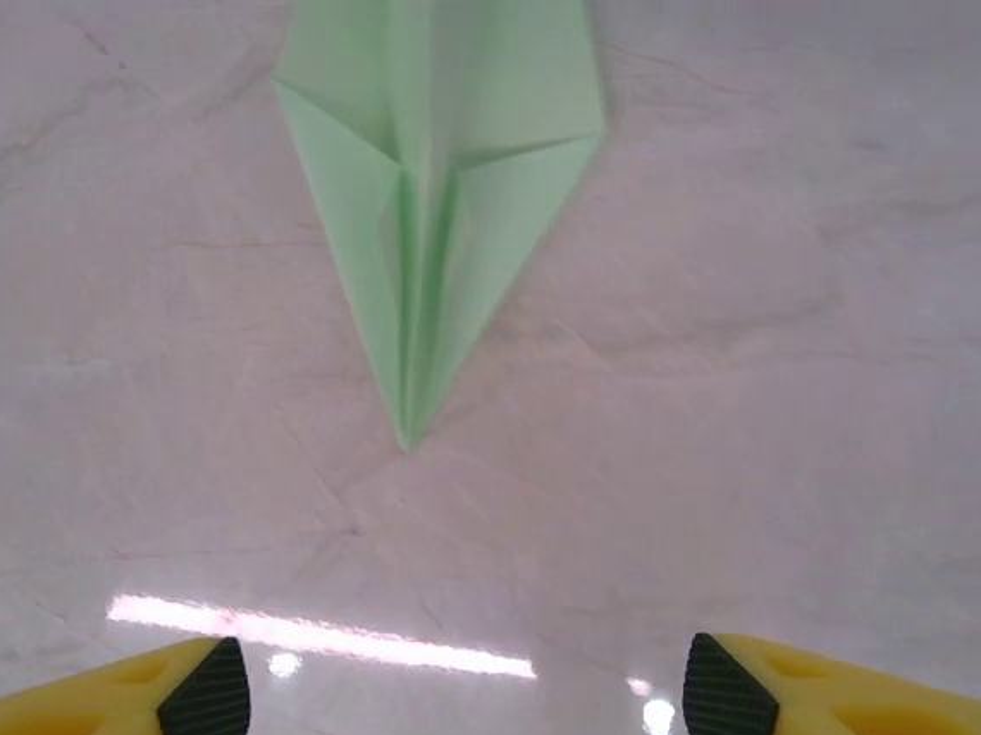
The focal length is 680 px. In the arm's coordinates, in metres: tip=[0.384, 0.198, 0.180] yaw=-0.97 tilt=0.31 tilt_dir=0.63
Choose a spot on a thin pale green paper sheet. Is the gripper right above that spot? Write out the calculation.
Thin pale green paper sheet: pixel (446, 119)
Going straight down, the gripper lands at: (467, 443)
Error right in the picture: about -0.005 m
Error up in the picture: about 0.118 m
Picture right, in the arm's axes = (cos(yaw), sin(yaw)) = (cos(-0.97), sin(-0.97)) = (0.565, -0.825)
Picture up, in the arm's axes = (-sin(yaw), cos(yaw)) = (0.825, 0.565)
Move = error right * picture right + error up * picture up = -0.005 * (0.565, -0.825) + 0.118 * (0.825, 0.565) = (0.095, 0.071) m
Target = tip + move = (0.384, 0.198) + (0.095, 0.071) = (0.479, 0.269) m
Length of the move = sqrt(0.095^2 + 0.071^2) = 0.119 m
Lined up (within 0.02 m)? 0.119 >= 0.02, so no
